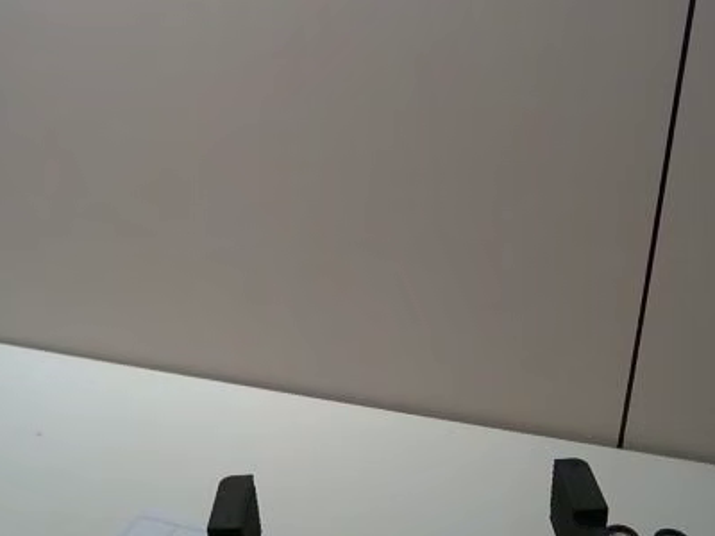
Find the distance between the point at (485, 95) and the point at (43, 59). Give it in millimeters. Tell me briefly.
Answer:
approx 405 mm
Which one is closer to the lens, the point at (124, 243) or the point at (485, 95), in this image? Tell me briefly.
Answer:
The point at (485, 95).
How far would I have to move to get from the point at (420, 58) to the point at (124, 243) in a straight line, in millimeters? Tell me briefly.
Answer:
Roughly 343 mm in a straight line.
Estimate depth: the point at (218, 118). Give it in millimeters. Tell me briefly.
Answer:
About 622 mm from the camera.
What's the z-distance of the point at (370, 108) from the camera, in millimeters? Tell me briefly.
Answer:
573 mm from the camera.
